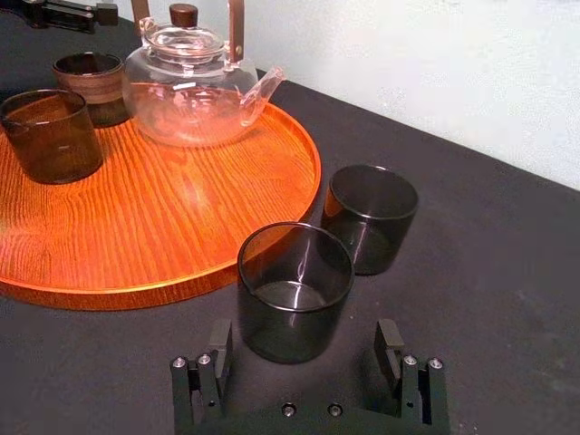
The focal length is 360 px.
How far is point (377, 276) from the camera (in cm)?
27.0
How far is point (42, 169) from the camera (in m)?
0.300
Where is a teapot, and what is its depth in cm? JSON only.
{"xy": [194, 92], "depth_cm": 33.8}
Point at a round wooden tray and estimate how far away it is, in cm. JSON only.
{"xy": [149, 231], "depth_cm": 28.0}
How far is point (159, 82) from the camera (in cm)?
33.7
